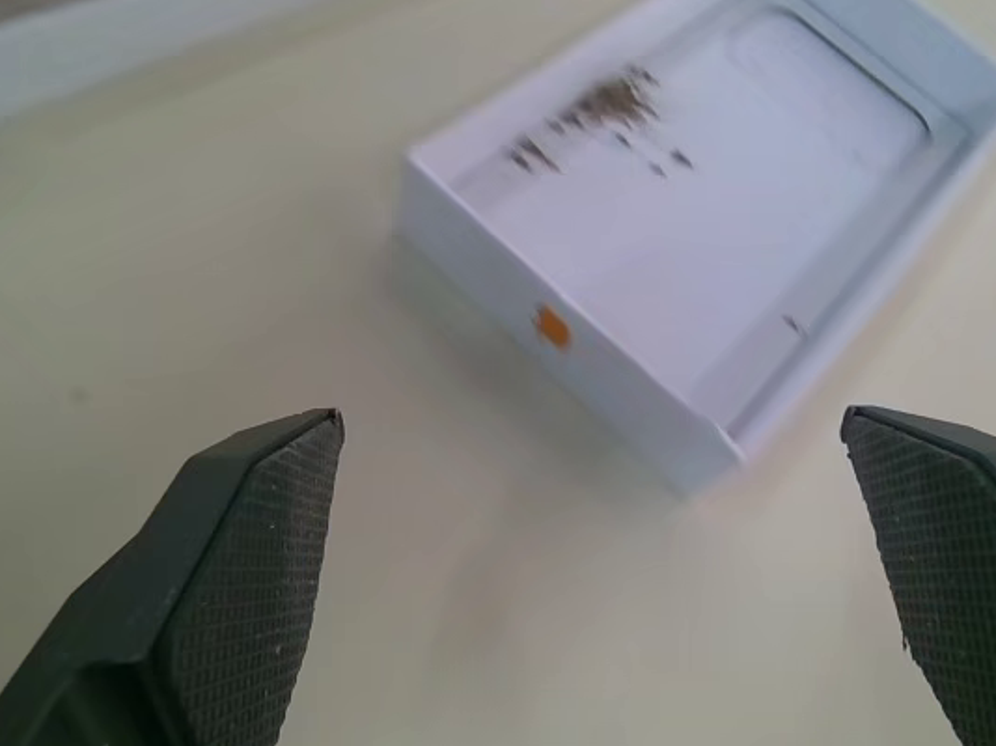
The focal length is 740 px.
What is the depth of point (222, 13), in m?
0.198
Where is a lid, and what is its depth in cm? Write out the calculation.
Position in the image: (707, 196)
Opposite edges: (581, 41), (872, 309)
Span in the image = √((872 - 581)² + (309 - 41)²) = 396 px
Physical span ≈ 11.5 cm
Depth = focal length · physical span / span in the image = 740 · 11.5 / 396 = 21.5 cm
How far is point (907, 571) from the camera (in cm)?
8.7
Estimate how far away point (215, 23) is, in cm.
19.8
